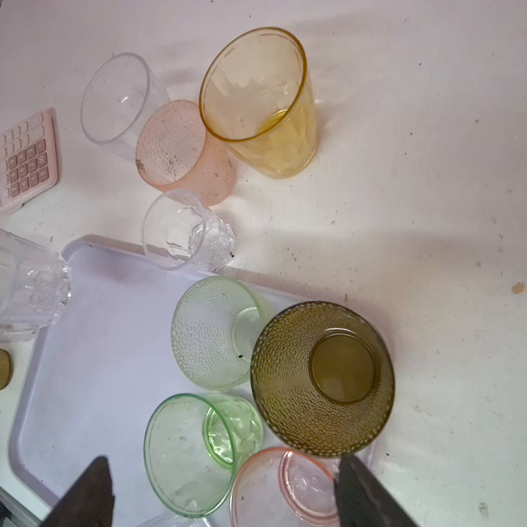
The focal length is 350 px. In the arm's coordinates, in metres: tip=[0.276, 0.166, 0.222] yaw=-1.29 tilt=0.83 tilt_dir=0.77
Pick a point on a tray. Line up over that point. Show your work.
Tray: pixel (103, 370)
Where the gripper would land: (308, 421)
Gap right in the picture ~ -0.243 m
Gap up in the picture ~ 0.026 m
Picture right, in the arm's axes = (cos(yaw), sin(yaw)) = (cos(-1.29), sin(-1.29)) = (0.277, -0.961)
Picture up, in the arm's axes = (-sin(yaw), cos(yaw)) = (0.961, 0.277)
Move = gap right * picture right + gap up * picture up = -0.243 * (0.277, -0.961) + 0.026 * (0.961, 0.277) = (-0.042, 0.241) m
Target = tip + move = (0.276, 0.166) + (-0.042, 0.241) = (0.234, 0.407) m
Distance to move = sqrt((-0.042)**2 + 0.241**2) = 0.245 m
Lined up before the move (within 0.02 m)? 0.245 >= 0.02, so no
